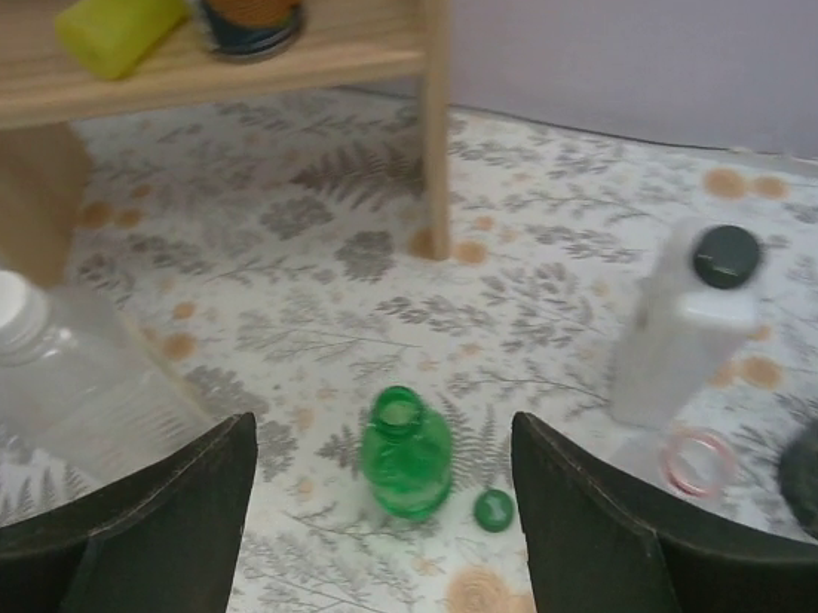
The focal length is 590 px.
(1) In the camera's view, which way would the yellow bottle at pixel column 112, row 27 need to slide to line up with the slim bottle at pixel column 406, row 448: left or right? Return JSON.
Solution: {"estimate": "right"}
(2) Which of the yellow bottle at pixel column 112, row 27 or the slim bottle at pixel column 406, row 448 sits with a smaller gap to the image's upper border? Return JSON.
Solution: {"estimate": "the yellow bottle"}
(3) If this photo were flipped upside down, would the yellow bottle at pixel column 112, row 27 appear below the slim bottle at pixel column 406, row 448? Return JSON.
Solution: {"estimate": "yes"}
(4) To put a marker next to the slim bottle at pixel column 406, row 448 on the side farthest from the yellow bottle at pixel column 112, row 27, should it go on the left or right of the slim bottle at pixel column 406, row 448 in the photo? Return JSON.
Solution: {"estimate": "right"}
